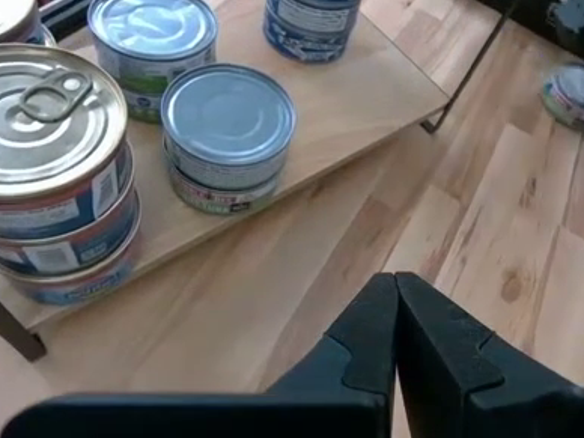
What move in the plane perpendicular to the gripper's axis makes the tool tip face the silver-lidded tin at column 8, row 118 head-on?
[A] 6 inches to the right, 1 inch up [B] 6 inches to the left, 1 inch up [C] 6 inches to the right, 1 inch down [D] 6 inches to the left, 1 inch down
[B] 6 inches to the left, 1 inch up
Quick one: depth of the silver-lidded tin at column 8, row 118?
[A] 18 inches [B] 37 inches [C] 8 inches [D] 4 inches
[C] 8 inches
